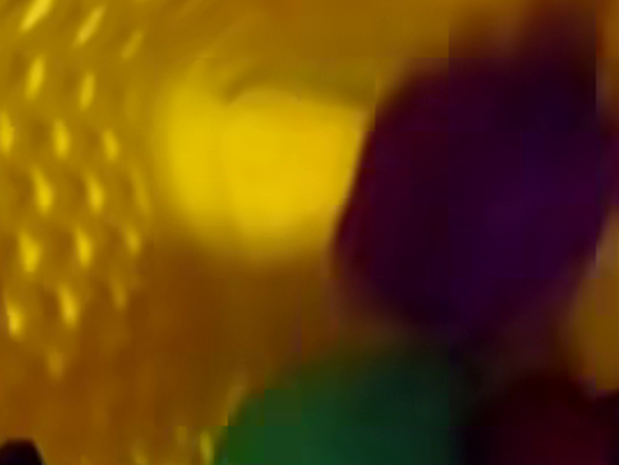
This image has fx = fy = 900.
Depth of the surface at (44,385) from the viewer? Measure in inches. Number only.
7.6
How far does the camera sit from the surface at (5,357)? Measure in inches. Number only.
7.3
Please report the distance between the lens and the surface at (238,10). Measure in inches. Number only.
9.7
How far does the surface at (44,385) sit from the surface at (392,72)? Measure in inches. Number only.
5.0
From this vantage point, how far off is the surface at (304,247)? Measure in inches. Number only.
10.2
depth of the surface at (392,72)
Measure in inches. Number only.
9.8
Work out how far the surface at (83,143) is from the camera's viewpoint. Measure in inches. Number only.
8.7
